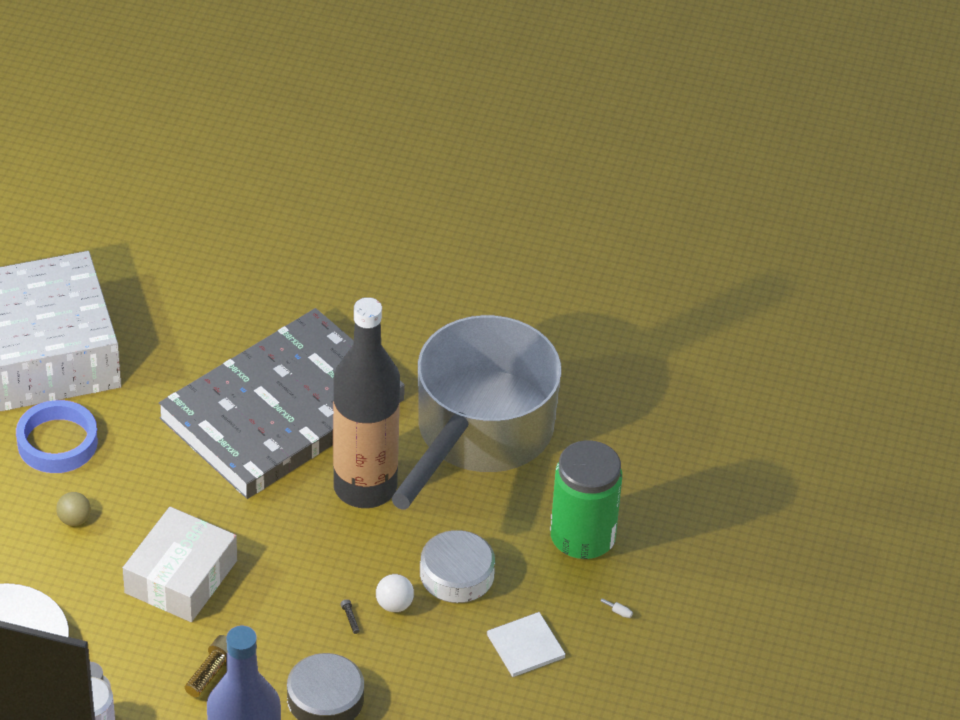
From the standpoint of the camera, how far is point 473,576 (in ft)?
11.184

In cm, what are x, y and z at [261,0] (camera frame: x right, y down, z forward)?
(-30.2, -49.6, 413.2)

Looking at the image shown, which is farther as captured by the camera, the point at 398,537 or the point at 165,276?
the point at 165,276

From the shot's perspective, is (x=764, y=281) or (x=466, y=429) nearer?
(x=466, y=429)

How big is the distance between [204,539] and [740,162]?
965mm

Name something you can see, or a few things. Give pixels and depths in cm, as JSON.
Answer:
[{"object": "bolt", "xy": [350, 615], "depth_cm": 339.6}, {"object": "book", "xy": [264, 404], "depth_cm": 358.5}]

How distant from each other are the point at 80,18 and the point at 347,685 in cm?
121.4

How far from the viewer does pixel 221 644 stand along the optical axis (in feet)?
10.940

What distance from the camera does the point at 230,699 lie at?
3048mm

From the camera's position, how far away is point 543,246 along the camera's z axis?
12.550 feet

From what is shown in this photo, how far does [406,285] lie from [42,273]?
0.457m

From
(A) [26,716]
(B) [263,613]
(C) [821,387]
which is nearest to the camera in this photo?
(A) [26,716]

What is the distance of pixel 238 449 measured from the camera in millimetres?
3535

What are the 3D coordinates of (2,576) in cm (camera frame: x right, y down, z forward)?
(-54.7, 24.8, 342.8)

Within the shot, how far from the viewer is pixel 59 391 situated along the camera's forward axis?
360.5cm

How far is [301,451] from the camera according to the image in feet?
11.619

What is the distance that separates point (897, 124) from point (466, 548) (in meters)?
0.969

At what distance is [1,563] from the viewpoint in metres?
3.441
